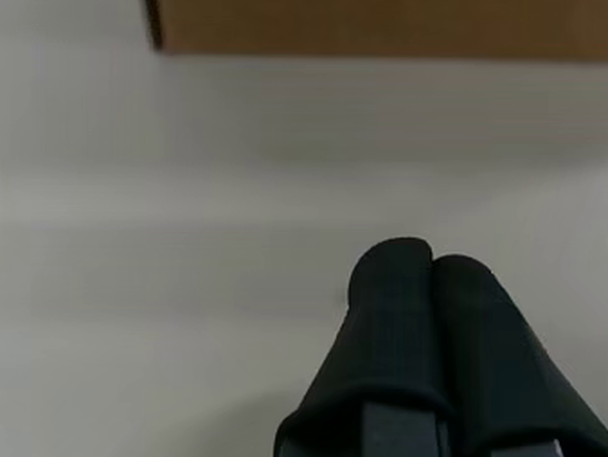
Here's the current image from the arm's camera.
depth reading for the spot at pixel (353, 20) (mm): 155
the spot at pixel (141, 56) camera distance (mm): 162
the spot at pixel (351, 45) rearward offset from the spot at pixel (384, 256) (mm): 71
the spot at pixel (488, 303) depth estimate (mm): 76
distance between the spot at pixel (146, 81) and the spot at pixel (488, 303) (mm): 106
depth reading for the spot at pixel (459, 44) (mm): 160
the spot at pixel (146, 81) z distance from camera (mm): 158
